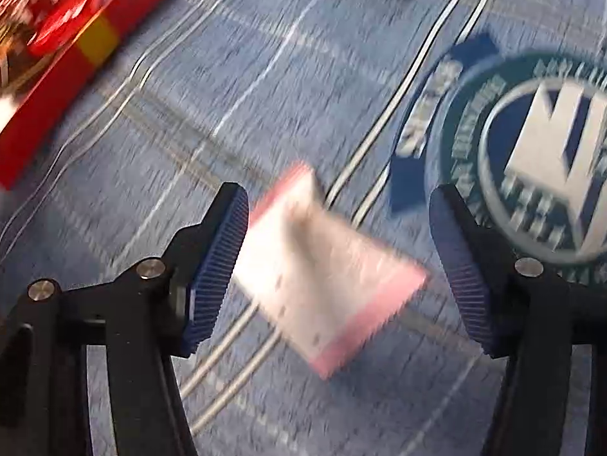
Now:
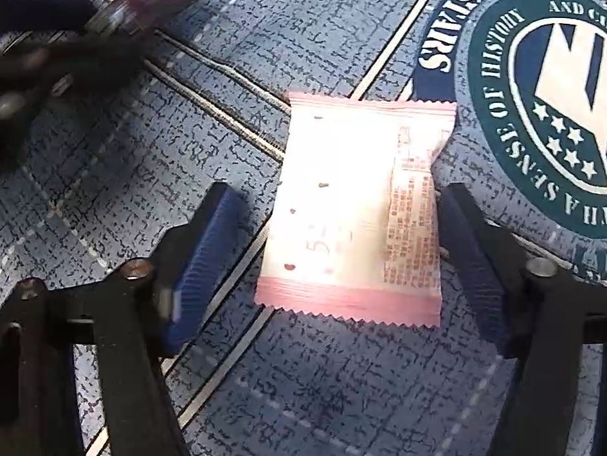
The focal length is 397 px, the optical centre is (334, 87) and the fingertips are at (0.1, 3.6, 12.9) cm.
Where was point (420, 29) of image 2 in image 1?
[400, 116]
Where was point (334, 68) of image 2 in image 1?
[321, 160]
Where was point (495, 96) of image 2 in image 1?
[463, 176]
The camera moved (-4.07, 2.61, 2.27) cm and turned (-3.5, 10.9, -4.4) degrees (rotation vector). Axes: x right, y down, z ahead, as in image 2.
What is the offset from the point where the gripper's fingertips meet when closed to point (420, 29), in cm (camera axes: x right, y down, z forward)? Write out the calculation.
In image 1: (400, 116)
Lens distortion: small
Without the rotation = (400, 116) rotated by (3.5, -10.9, 4.4) degrees = (322, 93)
Shift in x = 322 - 420 = -98 px
Pixels from centre = 322 - 334 = -12 px
Depth = (focal length * move right - pixels from centre * move ahead) / shift = (397 * (-4.07) - (-12) * 2.27) / (-98) = (-1615.79 - (-27.24)) / (-98) = -1588.55 / (-98) = 16.2 cm
Right of the camera = (x - centre x) * depth / focal length = (420 - 334) * 16.2 / 397 = 3.5 cm
Down from the camera = (y - centre y) * depth / focal length = (29 - 87) * 16.2 / 397 = -2.4 cm
From the fingertips = (right, down, depth) - fingertips = (3.5, -2.4, 16.2) - (0.1, 3.6, 12.9) = (3.4, -6.0, 3.3) cm
Between the fingers? no
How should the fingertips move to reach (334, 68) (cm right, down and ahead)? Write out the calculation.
In image 1: (321, 160)
Lens distortion: small
Without the rotation = (321, 160) rotated by (3.5, -10.9, 4.4) degrees = (240, 133)
Shift in x = 240 - 334 = -94 px
Pixels from centre = 240 - 334 = -94 px
Depth = (focal length * move right - pixels from centre * move ahead) / shift = (397 * (-4.07) - (-94) * 2.27) / (-94) = (-1615.79 - (-213.38)) / (-94) = -1402.41 / (-94) = 14.9 cm
Right of the camera = (x - centre x) * depth / focal length = (334 - 334) * 14.9 / 397 = 0.0 cm
Down from the camera = (y - centre y) * depth / focal length = (68 - 87) * 14.9 / 397 = -0.7 cm
From the fingertips = (right, down, depth) - fingertips = (0.0, -0.7, 14.9) - (0.1, 3.6, 12.9) = (-0.1, -4.3, 2.0) cm
Between the fingers? no
